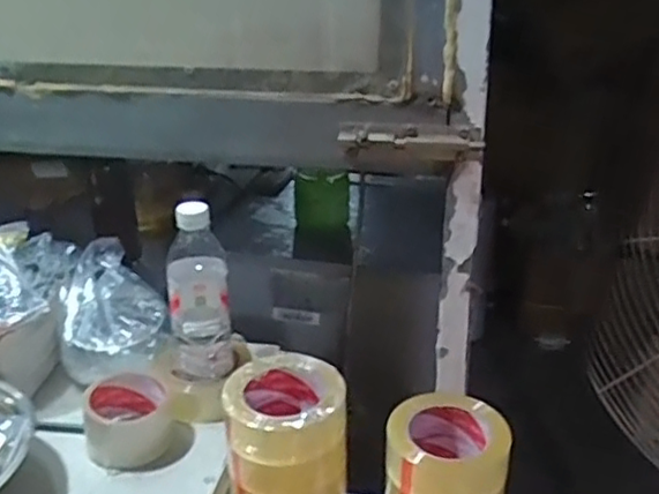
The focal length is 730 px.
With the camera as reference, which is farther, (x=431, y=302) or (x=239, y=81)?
(x=431, y=302)

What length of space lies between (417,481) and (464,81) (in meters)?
0.398

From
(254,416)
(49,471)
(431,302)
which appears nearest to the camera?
(254,416)

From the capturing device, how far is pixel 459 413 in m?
0.712

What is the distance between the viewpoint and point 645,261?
31.47 inches

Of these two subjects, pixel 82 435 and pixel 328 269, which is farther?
pixel 328 269

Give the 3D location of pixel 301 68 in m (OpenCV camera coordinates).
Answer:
(-0.029, -0.188, 0.766)

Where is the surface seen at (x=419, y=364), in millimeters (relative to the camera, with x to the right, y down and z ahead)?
(128, 166, 1025)

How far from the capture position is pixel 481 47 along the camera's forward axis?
723mm

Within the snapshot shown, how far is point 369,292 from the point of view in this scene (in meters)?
0.991

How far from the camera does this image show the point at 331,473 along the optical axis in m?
0.703

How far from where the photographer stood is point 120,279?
0.879m

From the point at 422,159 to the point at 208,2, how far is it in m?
0.288

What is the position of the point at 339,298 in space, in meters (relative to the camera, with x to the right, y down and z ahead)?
(0.015, 0.071, 1.009)

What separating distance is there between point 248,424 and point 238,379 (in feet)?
0.165

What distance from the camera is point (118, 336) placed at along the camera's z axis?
837 mm

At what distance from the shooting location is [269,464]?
64.4cm

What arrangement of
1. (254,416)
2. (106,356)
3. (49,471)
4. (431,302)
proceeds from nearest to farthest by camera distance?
(254,416) → (49,471) → (106,356) → (431,302)

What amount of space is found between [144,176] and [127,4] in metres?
0.423

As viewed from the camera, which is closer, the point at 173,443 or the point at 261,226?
the point at 173,443

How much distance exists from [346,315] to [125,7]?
487 millimetres

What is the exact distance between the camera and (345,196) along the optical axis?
113.2 cm

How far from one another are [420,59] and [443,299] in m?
0.277
